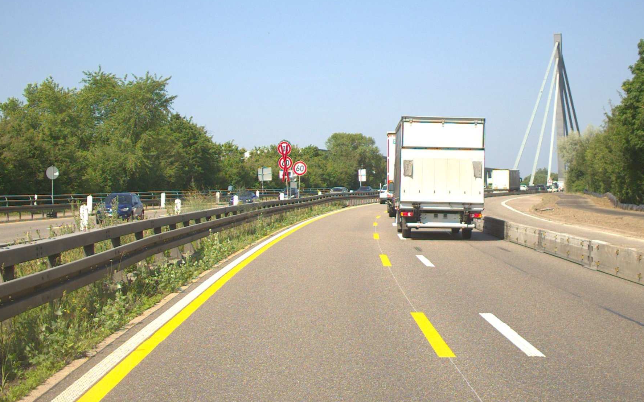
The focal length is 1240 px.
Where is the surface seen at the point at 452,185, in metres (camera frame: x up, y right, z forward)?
(0.40, 3.48, 33.16)

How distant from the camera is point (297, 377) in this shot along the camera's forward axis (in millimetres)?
9786

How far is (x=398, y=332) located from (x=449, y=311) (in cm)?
247

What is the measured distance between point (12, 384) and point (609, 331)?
21.8 feet

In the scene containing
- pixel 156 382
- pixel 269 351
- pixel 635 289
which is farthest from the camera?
pixel 635 289

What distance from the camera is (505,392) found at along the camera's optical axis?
9.06 m

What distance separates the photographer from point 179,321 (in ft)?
44.1

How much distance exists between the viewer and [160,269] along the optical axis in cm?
1762

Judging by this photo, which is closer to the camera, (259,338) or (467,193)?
(259,338)

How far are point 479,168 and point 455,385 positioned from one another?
24.1 meters

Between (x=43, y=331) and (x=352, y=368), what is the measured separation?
255cm

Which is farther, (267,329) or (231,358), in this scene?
(267,329)

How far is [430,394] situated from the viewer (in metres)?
9.01

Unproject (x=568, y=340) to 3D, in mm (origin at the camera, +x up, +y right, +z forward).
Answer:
(-1371, 2430, 12269)

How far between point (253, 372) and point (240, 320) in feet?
11.6

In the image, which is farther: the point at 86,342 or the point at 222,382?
the point at 86,342

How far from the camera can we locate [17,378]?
9252mm

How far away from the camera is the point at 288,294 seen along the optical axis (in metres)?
16.9

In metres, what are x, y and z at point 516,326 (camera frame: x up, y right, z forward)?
(-1.34, 2.10, 13.45)

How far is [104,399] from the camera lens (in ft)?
29.6

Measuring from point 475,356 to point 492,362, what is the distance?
0.34 meters

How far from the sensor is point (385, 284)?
1869 centimetres

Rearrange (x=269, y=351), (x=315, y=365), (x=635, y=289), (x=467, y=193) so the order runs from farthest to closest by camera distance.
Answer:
(x=467, y=193) > (x=635, y=289) > (x=269, y=351) > (x=315, y=365)
